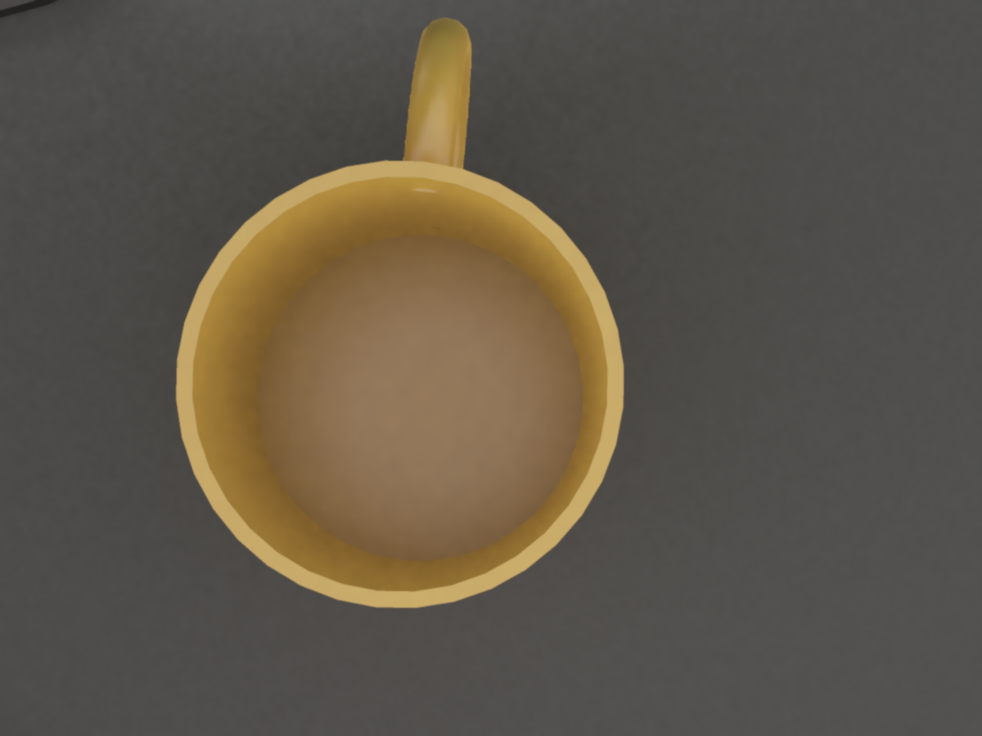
Q: Which is at a greater distance from the camera, pixel 539,352 or pixel 254,235?
A) pixel 539,352 B) pixel 254,235
A: A
Q: Estimate how far the mug @ 402,370 lies from pixel 323,349 in the physical scene.
A: 1.9 centimeters.
Q: Estimate the distance that separates pixel 254,235 and pixel 632,424.
A) 18.5 centimeters B) 13.0 centimeters C) 9.1 centimeters
A: B
Q: What distance separates pixel 283,142 from pixel 319,465?
A) 7.8 centimeters B) 18.9 centimeters C) 12.2 centimeters
A: A
Q: Has the mug @ 402,370 got more than 20 centimeters of space between it and the camera?
A) Yes B) No
A: A
